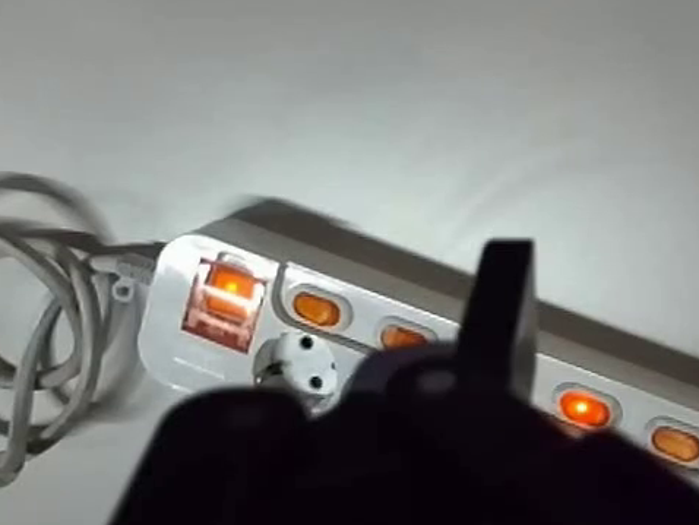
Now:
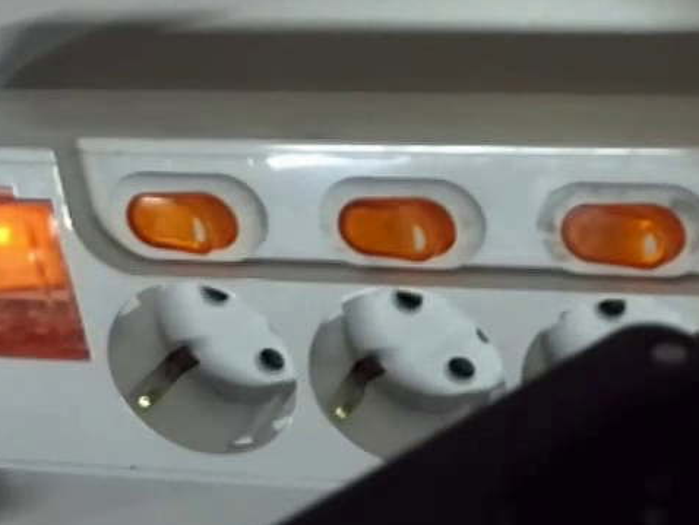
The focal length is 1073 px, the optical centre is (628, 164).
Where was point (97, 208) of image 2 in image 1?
[282, 291]
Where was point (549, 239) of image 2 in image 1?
hidden
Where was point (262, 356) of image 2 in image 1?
[312, 379]
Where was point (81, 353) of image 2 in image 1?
[244, 350]
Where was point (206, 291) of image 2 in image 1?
[303, 340]
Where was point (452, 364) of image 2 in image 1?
hidden
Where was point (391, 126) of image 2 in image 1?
[416, 300]
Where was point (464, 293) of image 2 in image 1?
hidden
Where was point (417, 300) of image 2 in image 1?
hidden
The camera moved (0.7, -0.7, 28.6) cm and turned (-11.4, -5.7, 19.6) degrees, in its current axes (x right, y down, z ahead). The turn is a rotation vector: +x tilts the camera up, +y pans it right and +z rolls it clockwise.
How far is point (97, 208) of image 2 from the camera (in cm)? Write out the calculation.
Same point in image 1: (282, 291)
Lens distortion: small
Without the rotation = (282, 291) rotated by (11.4, 5.7, -19.6) degrees = (423, 167)
Shift in x = 423 - 97 = 326 px
Pixels from centre = 423 - 628 = -205 px
Depth = (focal length * move right - pixels from centre * move ahead) / shift = (1073 * 0.7 - (-205) * 28.6) / 326 = (751.1 - (-5863)) / 326 = 6614.1 / 326 = 20.3 cm
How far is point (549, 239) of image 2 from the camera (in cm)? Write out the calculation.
Same point in image 1: hidden, so can't triangulate
Estimated depth ≈ 19.3 cm
